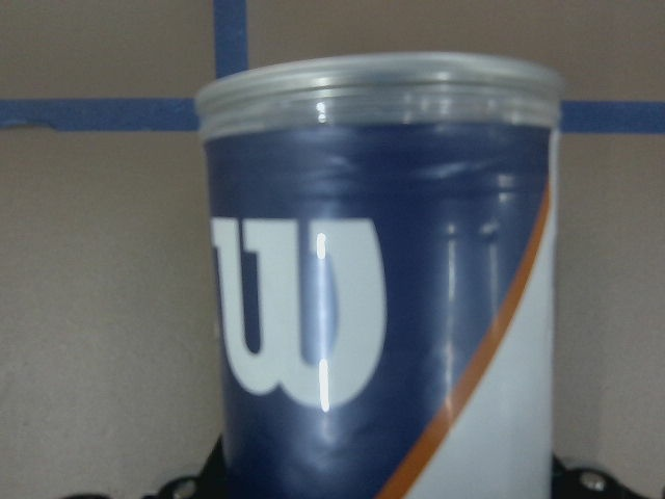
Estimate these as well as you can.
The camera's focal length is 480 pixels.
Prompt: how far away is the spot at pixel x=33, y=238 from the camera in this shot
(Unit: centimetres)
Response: That's 14.9cm.

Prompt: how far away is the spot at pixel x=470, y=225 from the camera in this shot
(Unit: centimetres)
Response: That's 7.5cm.

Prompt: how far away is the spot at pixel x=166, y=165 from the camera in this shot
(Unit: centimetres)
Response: That's 14.7cm.

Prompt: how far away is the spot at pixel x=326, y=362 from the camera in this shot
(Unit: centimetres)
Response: That's 7.5cm.

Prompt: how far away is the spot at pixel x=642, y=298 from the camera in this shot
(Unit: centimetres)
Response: That's 15.2cm.

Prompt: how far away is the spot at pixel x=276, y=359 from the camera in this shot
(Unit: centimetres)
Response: That's 7.9cm.

